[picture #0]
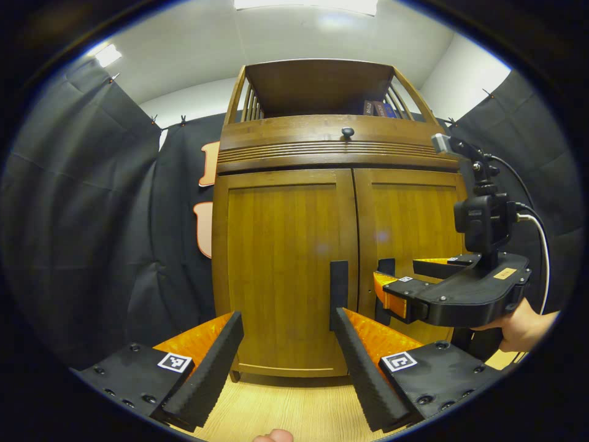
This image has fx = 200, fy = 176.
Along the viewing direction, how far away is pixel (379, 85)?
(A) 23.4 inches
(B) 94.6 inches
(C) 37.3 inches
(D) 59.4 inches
A
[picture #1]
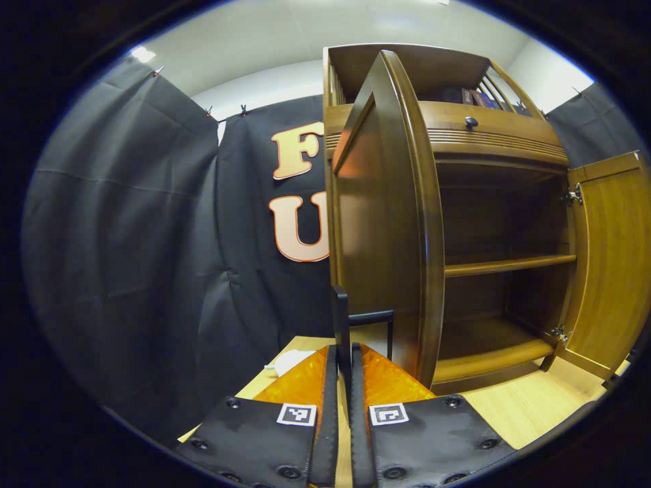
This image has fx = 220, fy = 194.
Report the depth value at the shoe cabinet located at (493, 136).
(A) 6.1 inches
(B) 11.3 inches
B
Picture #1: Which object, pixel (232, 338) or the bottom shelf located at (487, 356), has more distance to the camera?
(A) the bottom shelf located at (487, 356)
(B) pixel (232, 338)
B
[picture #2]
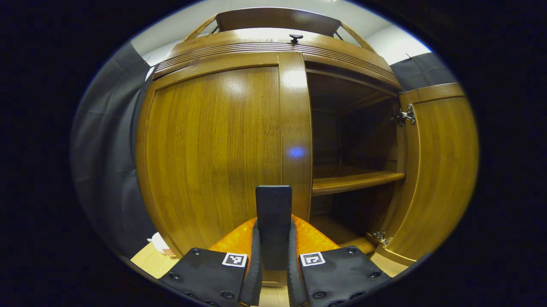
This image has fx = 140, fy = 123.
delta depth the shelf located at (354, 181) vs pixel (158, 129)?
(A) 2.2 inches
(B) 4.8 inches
A
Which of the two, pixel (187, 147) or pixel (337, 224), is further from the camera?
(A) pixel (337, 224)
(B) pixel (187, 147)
A
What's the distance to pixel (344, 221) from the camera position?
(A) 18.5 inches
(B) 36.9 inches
A
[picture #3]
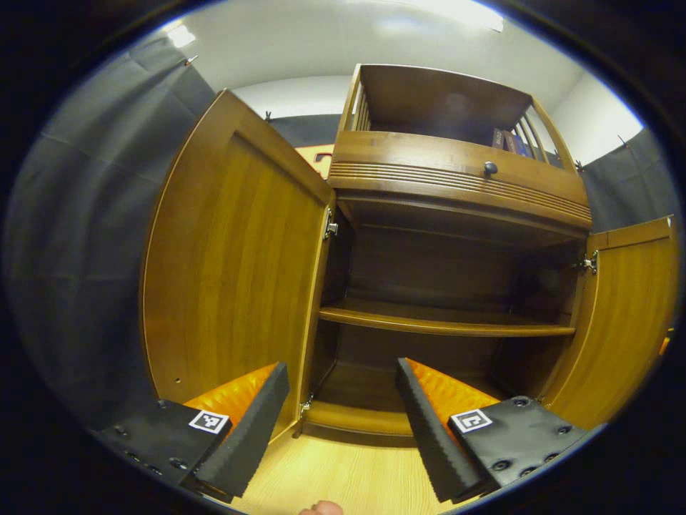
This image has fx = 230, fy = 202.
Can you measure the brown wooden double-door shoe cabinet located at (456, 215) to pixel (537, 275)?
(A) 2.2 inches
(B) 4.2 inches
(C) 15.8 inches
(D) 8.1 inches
C
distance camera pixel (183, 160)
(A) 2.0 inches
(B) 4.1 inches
B
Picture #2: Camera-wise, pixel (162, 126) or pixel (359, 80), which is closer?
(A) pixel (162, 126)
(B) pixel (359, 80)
A
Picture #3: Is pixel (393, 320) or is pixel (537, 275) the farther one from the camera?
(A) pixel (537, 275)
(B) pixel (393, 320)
A
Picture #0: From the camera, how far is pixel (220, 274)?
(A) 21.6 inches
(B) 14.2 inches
B
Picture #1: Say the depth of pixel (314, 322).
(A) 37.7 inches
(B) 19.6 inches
A
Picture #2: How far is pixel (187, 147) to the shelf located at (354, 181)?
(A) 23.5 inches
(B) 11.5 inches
B
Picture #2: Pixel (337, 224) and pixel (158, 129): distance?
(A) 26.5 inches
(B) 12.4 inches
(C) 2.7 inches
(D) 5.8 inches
A
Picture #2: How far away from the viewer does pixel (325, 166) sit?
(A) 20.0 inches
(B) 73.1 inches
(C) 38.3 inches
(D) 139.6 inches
A
